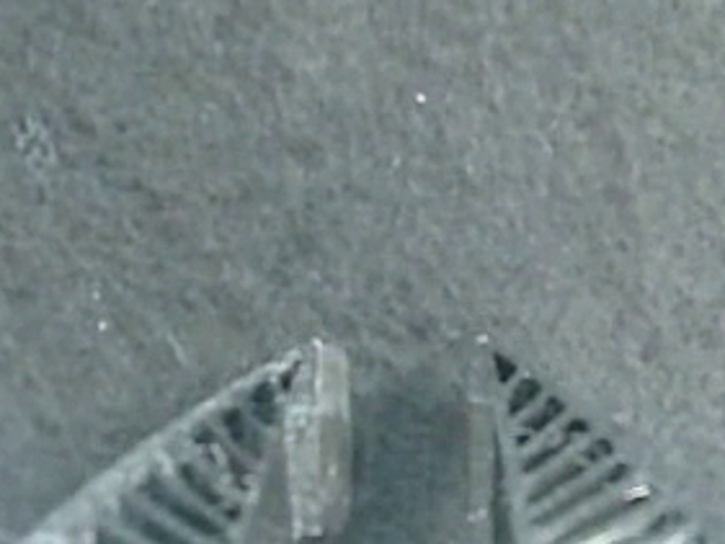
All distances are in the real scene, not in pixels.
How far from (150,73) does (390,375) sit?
0.042 m

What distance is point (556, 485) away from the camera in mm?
111

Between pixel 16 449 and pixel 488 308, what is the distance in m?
0.052

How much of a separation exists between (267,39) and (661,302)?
5.1 cm

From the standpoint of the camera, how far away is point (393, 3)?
0.125 meters

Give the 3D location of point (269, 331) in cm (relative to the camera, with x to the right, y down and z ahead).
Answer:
(-1.0, 0.6, 12.4)

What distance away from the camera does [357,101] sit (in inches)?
4.90

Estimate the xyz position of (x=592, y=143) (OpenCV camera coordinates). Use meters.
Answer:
(0.025, -0.014, 0.124)

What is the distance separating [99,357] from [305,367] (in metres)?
0.022

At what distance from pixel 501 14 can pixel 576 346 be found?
37mm

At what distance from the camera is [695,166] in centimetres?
12.3

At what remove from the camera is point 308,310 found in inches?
4.89

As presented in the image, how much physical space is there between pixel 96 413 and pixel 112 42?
3.9 cm

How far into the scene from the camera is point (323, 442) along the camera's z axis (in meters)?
0.122

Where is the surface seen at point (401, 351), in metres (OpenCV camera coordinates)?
(0.004, 0.009, 0.126)

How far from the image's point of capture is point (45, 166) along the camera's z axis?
12.5cm

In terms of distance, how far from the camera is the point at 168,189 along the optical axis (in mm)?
125

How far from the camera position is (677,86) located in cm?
12.4
